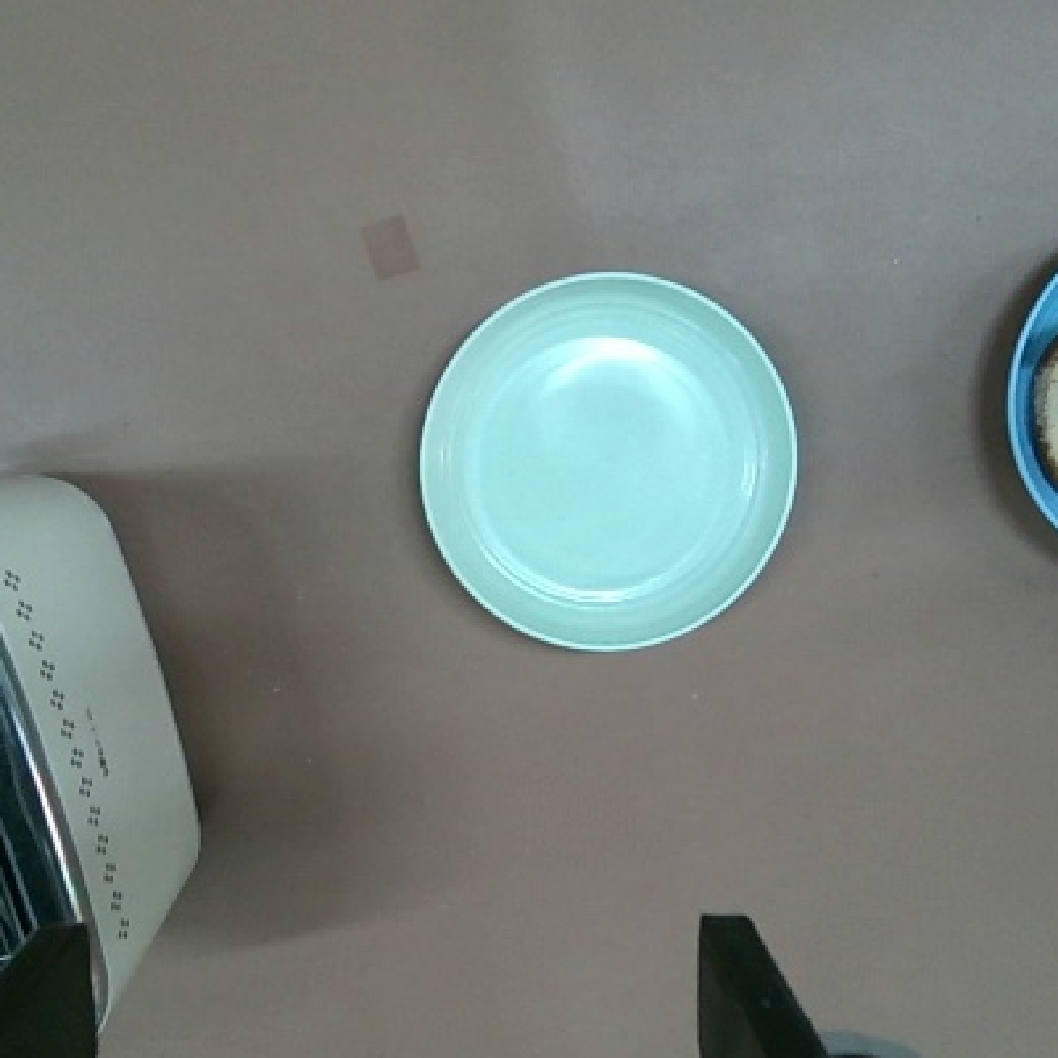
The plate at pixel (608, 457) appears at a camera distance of 21.8 inches.
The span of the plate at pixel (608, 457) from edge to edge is 7.9 inches.
